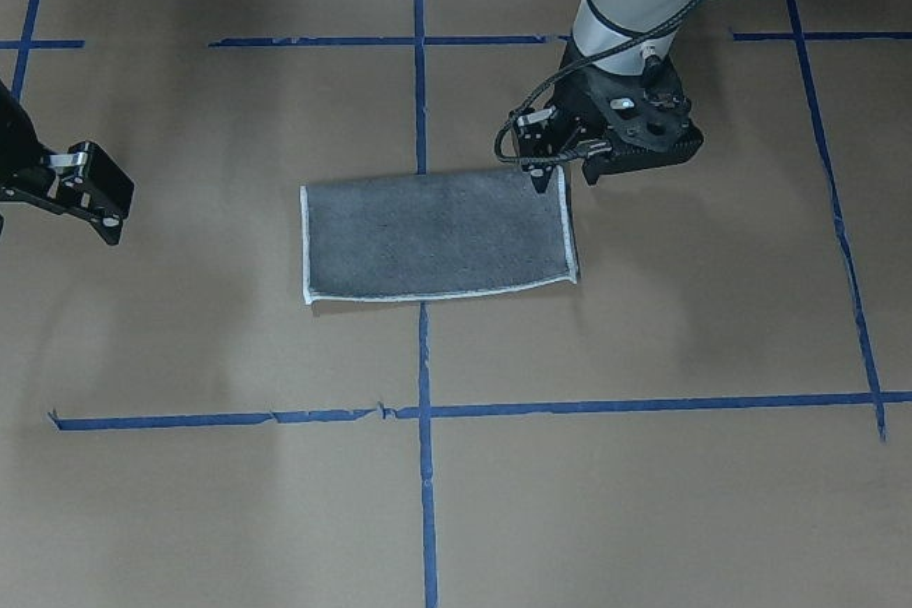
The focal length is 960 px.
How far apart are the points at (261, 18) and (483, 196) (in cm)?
31.3
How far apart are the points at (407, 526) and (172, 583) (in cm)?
19.1
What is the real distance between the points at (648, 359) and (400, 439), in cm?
23.2
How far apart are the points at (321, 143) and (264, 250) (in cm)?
12.7
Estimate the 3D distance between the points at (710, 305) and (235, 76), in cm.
51.9
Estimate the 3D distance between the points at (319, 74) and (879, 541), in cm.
67.7
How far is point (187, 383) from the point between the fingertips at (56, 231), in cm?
18.2
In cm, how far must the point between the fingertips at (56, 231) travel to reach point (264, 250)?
20.5
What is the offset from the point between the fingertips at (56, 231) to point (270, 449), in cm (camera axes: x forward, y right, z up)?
9.3, 13.8, -17.7
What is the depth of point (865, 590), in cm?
78.7
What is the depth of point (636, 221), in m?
0.92
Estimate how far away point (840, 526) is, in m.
0.81
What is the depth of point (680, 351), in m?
0.87
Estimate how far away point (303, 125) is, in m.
0.95
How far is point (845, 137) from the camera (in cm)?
97.1
